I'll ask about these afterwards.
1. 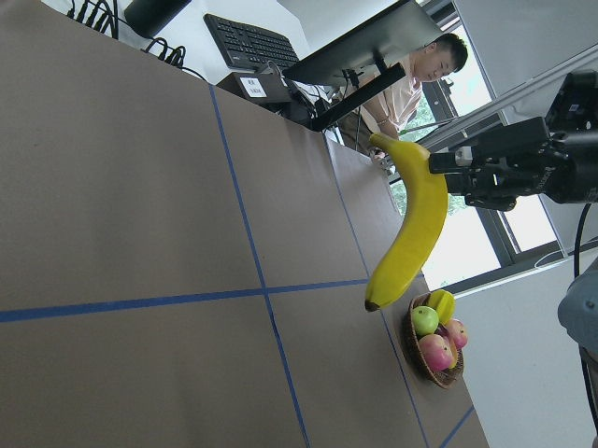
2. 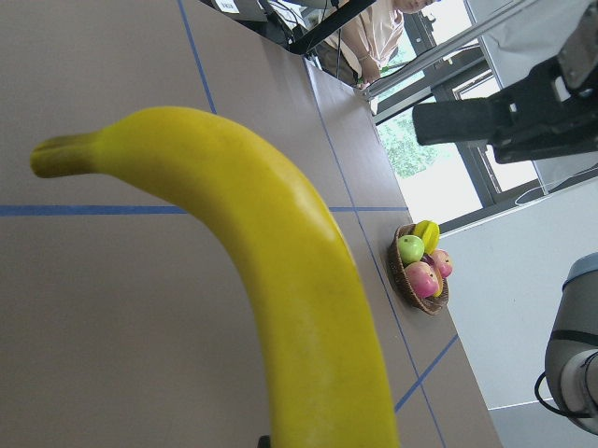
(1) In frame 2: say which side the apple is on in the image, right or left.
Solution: right
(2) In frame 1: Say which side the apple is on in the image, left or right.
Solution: right
